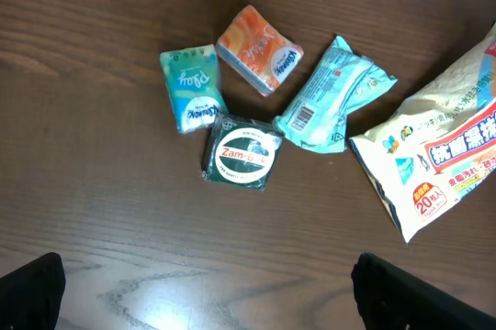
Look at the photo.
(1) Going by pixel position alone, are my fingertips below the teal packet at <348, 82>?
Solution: Yes.
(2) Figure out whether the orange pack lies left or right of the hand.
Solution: Should be right.
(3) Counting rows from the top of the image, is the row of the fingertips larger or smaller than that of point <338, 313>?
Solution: The row number is smaller for the fingertips.
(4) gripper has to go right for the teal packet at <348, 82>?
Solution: yes
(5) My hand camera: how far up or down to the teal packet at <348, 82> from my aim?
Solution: Around 1.8 cm up, I think.
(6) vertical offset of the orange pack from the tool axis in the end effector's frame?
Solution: Estimate: 4.2 cm up.
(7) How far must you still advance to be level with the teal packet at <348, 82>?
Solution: The teal packet at <348, 82>: 22.6 cm.
